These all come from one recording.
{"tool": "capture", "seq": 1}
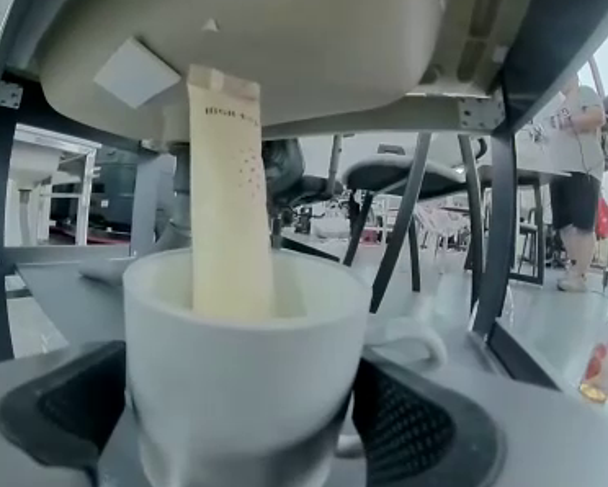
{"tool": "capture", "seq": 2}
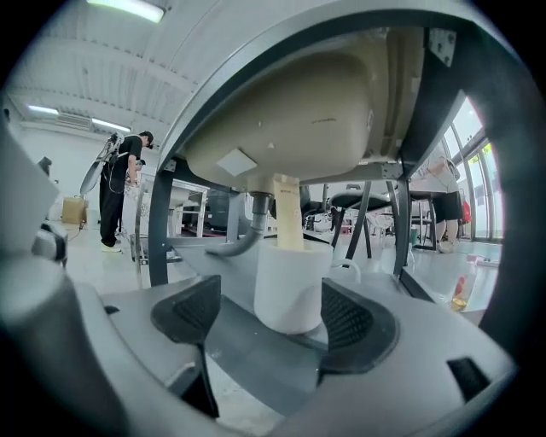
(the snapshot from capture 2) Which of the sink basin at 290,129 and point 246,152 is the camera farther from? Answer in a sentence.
Point 246,152 is more distant.

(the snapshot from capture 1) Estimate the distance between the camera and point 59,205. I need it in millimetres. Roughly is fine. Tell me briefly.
1130 millimeters or so.

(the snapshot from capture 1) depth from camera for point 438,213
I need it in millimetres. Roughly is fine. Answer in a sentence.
It's about 1540 millimeters away.

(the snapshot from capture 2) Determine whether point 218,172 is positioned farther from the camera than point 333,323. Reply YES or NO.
YES

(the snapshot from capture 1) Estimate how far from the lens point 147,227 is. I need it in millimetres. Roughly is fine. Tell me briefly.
Approximately 503 millimeters.

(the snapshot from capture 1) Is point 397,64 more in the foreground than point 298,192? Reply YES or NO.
YES

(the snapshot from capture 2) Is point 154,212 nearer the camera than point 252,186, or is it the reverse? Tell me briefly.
point 252,186

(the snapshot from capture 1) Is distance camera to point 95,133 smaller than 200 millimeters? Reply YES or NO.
NO

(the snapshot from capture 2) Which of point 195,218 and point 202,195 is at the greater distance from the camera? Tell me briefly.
Probably point 195,218.

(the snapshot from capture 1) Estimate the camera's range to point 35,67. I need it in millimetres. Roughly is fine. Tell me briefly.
171 millimeters, roughly.

